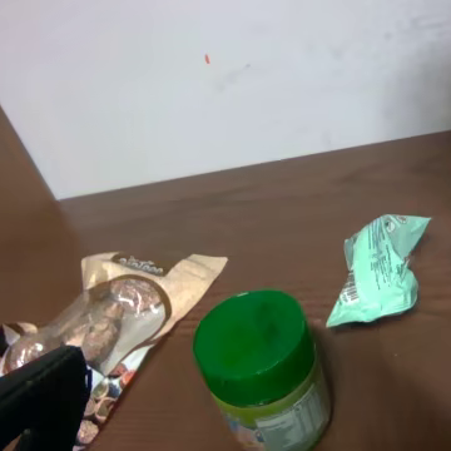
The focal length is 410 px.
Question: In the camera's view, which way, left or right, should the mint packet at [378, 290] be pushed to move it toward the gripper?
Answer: left

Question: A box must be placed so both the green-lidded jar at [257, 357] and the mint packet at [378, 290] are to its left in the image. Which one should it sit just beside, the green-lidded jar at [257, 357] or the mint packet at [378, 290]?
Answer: the mint packet

